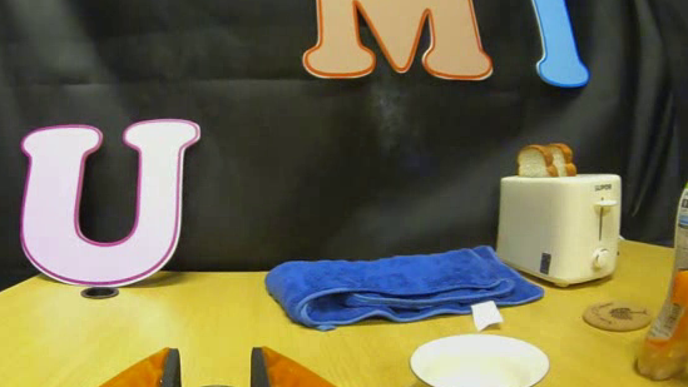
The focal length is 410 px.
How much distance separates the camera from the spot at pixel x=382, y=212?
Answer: Around 29.3 in
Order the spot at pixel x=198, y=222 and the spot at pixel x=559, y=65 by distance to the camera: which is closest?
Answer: The spot at pixel x=198, y=222
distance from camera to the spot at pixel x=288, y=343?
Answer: Around 15.5 in
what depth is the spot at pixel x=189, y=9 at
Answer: Around 23.5 in
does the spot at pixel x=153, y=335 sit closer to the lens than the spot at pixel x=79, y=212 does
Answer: Yes
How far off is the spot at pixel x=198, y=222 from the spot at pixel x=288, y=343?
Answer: Around 14.2 in
